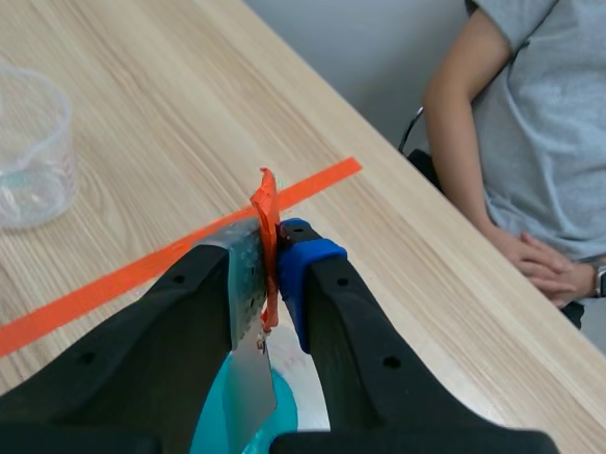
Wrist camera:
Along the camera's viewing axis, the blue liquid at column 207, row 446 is 237 millimeters out.
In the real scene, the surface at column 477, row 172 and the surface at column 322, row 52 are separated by 446 millimeters, point to point.
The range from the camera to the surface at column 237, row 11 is 560 millimeters.
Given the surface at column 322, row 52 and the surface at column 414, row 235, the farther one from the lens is the surface at column 322, row 52.
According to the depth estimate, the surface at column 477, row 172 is 654 millimeters from the camera.
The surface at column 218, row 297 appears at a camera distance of 98 millimeters.
